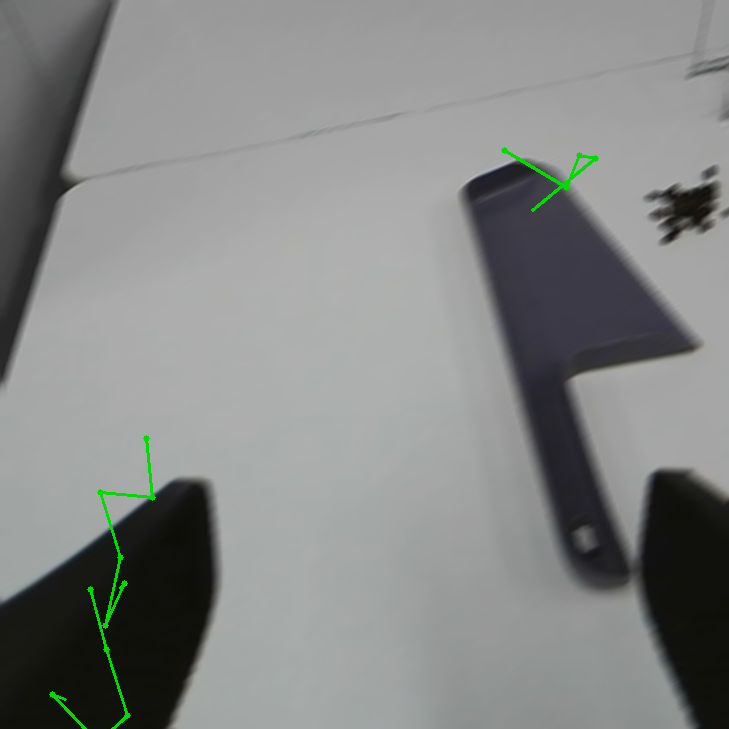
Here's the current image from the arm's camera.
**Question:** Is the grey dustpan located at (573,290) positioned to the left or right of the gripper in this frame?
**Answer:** right

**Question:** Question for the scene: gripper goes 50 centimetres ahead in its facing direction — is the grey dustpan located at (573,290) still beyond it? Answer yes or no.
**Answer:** No.

